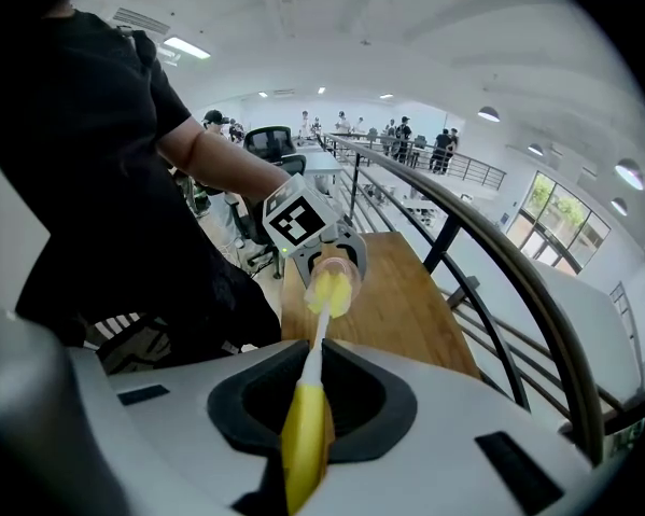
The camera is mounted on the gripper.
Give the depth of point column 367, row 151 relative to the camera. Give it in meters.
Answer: Approximately 1.336 m.
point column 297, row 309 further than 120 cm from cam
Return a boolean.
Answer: False
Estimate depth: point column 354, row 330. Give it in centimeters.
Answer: Approximately 49.7 cm.
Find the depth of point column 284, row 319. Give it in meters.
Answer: Approximately 0.511 m.
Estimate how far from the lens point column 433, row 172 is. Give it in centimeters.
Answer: Approximately 488.1 cm.
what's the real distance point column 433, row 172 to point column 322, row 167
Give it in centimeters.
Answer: Approximately 540.2 cm.
